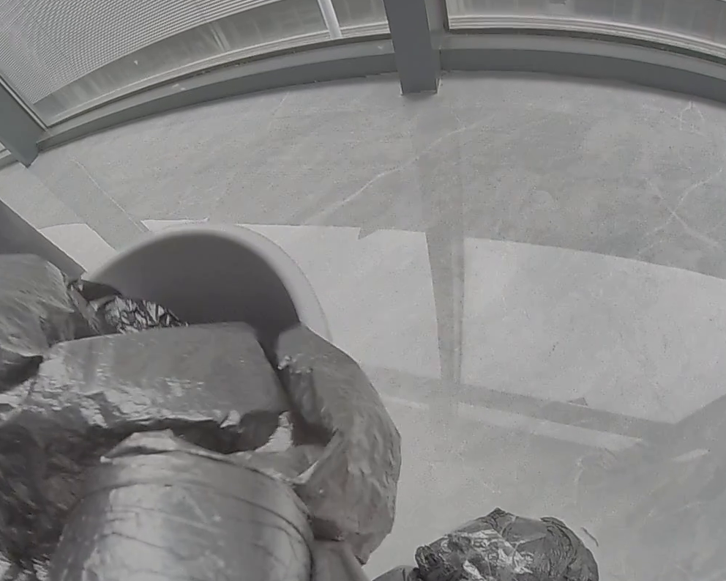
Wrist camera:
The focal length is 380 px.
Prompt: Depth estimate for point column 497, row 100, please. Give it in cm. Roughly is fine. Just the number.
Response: 55

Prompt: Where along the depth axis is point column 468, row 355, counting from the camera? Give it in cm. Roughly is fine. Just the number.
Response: 35

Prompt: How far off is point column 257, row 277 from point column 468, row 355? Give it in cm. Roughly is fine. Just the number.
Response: 23

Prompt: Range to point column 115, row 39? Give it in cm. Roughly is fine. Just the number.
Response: 72

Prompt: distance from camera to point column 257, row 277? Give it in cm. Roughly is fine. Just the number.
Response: 20

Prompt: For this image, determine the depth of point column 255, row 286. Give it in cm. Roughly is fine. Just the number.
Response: 20

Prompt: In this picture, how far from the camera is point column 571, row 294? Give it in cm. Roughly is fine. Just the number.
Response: 36

